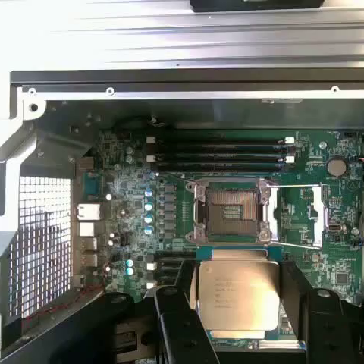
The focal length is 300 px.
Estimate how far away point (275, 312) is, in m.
0.136
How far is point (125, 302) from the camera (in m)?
0.099
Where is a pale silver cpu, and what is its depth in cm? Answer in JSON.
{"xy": [238, 293], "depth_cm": 13.6}
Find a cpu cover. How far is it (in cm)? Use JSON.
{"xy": [316, 216], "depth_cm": 32.6}
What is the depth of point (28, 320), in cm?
22.7
